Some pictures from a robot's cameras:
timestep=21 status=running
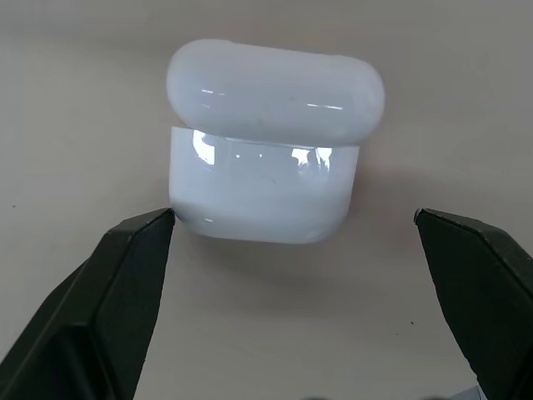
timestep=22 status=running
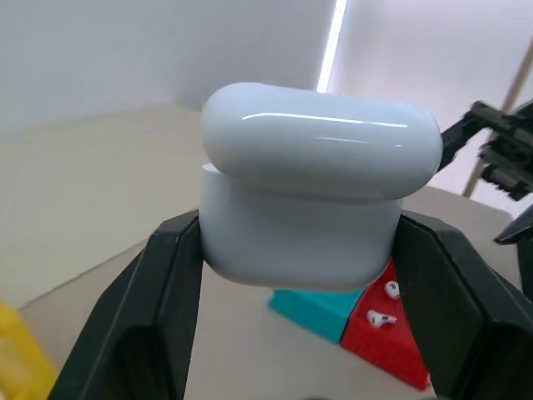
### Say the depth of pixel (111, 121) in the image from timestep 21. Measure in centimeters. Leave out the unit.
9.9

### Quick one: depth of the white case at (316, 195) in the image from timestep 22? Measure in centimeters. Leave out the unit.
8.2

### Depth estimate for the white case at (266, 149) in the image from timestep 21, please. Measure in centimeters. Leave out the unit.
8.5

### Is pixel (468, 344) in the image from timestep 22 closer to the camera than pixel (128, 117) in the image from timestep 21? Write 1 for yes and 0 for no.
1

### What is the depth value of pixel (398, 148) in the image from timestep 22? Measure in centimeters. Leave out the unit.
7.3

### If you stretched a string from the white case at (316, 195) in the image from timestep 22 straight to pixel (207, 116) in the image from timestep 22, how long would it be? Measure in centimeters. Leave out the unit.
2.9

